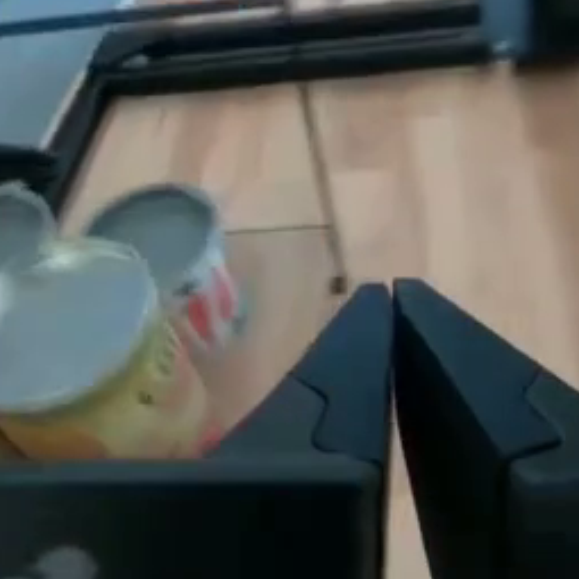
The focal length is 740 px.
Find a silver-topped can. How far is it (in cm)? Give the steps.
Position in the image: (162, 219)
Edge pixels: (129, 193), (244, 322)
Size in pixels = sqrt((244 - 129)^2 + (322 - 193)^2) = 173 px
Real size: about 7.6 cm
Depth = focal length * real size / size in pixels = 740 * 7.6 / 173 = 32.5 cm
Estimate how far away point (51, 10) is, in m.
2.454
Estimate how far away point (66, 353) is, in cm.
21.4
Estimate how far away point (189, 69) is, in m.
0.558
